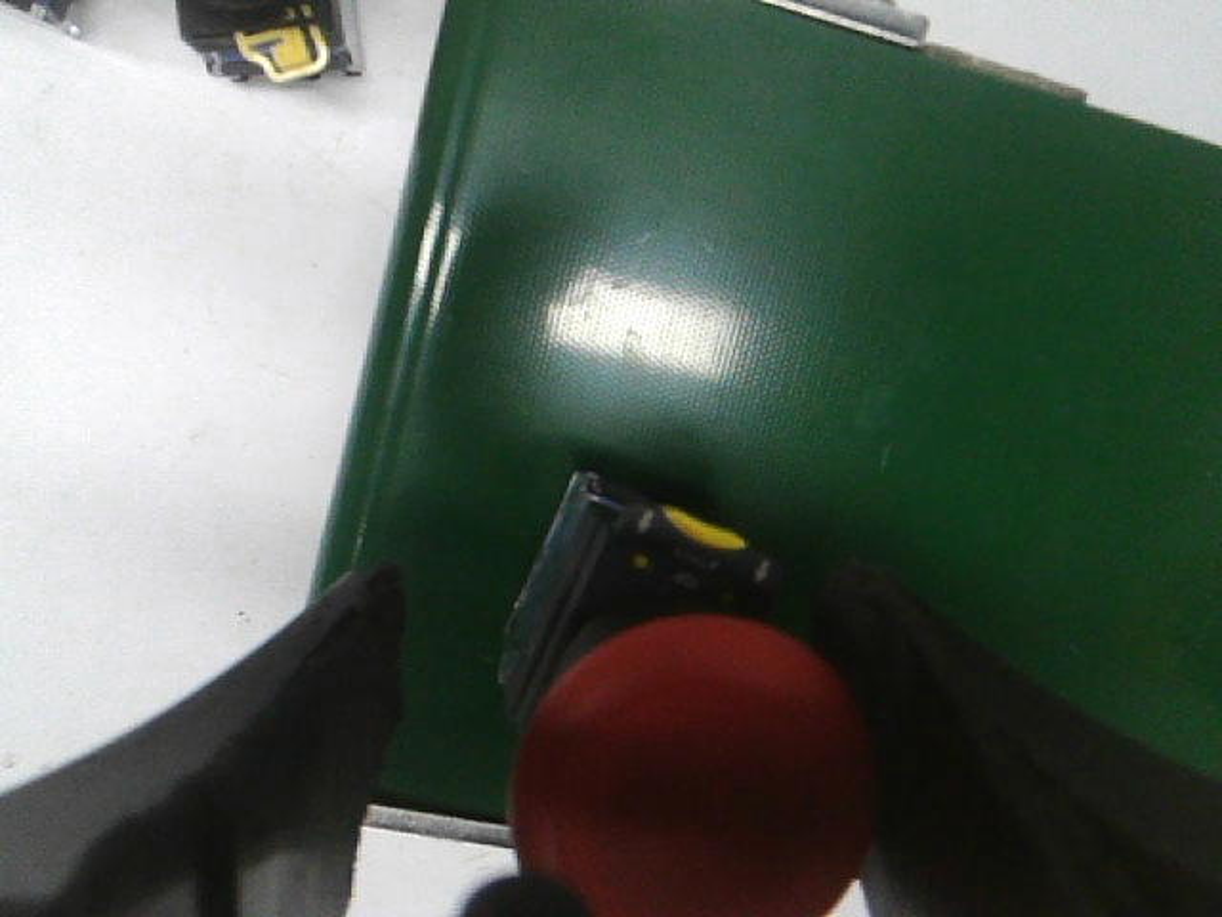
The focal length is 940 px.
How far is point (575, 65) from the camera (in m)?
0.156
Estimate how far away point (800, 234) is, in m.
0.164
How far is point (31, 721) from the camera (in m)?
0.231
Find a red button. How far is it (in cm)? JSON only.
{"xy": [694, 778], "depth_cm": 9.6}
